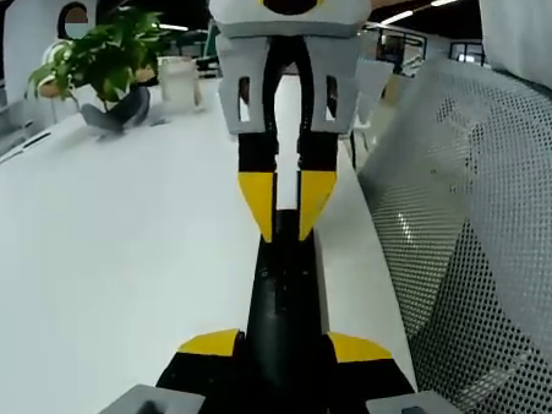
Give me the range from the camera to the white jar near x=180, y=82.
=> 0.512m.
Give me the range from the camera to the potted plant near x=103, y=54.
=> 0.402m.
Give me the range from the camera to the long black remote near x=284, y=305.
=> 0.127m.
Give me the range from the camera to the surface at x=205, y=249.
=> 0.188m.
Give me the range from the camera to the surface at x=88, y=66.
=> 0.404m.
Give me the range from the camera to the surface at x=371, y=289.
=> 0.153m.
